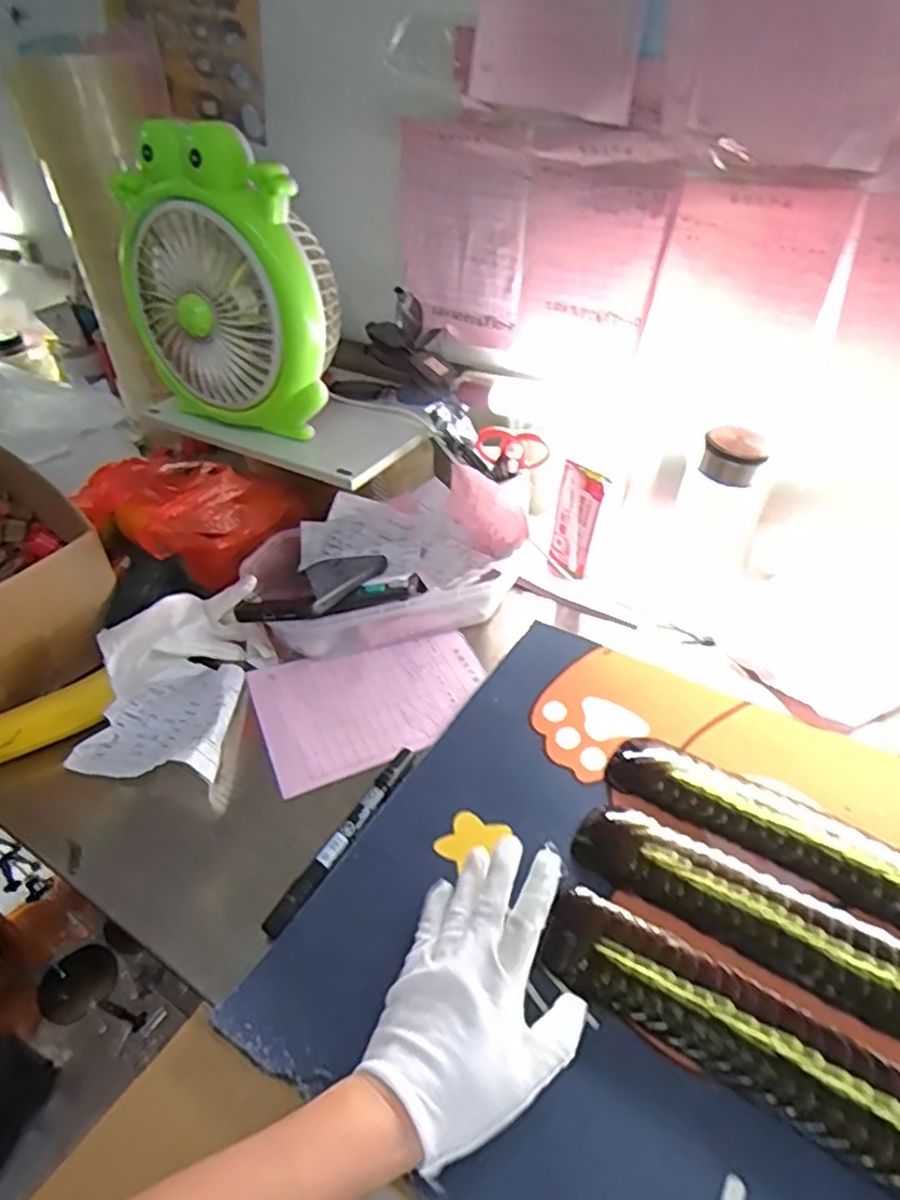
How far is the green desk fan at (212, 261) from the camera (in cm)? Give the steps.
Edge pixels: (218, 121), (243, 429)
True size across the view ≈ 29.7 cm
Size in pixels = √((243 - 218)² + (429 - 121)²) = 309 px
Focal length ≈ 680 px
Distance from the camera = focal length × true size / size in pixels = 680 × 29.7 / 309 = 65.4 cm
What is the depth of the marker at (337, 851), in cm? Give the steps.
Edge pixels: (411, 751), (265, 936)
True size across the view ≈ 17.5 cm
Size in pixels = √((411 - 265)² + (936 - 751)²) = 236 px
Distance from the camera = focal length × true size / size in pixels = 680 × 17.5 / 236 = 50.4 cm
